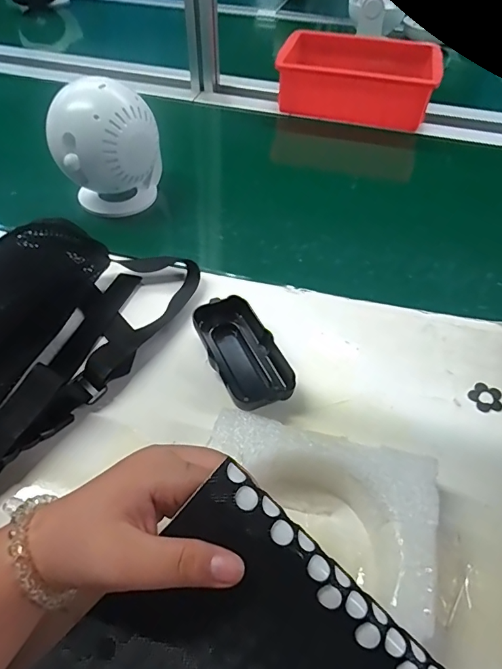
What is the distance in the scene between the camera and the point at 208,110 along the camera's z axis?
0.77 meters

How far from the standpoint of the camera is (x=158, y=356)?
383mm

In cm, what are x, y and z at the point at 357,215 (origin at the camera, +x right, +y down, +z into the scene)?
(12.9, -14.5, 53.9)

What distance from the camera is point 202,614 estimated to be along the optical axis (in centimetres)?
21.1

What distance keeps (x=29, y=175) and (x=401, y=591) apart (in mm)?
1176

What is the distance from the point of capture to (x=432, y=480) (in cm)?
27.9

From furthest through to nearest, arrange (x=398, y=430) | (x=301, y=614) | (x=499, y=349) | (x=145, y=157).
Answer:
(x=145, y=157) > (x=499, y=349) > (x=398, y=430) > (x=301, y=614)

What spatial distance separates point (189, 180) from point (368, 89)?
343 mm

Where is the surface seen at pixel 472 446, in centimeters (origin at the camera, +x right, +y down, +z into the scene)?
(16.8, 8.5, 33.6)

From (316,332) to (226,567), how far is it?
0.784 feet

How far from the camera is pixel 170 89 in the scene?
771 mm

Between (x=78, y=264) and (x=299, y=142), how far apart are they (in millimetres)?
494

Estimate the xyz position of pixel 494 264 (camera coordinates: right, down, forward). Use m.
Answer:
(0.271, -0.078, 0.495)

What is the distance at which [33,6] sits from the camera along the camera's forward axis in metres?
1.06

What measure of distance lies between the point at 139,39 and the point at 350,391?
140.3 cm

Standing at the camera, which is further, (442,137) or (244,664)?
(442,137)

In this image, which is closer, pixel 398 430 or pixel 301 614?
pixel 301 614

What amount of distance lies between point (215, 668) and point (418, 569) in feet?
0.39

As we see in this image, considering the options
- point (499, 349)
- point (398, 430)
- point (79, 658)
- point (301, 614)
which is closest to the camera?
point (301, 614)

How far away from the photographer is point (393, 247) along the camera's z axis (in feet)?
1.65

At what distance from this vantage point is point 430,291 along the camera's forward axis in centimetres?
44.8

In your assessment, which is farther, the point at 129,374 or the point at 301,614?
the point at 129,374

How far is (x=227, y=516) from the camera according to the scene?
20.3 centimetres
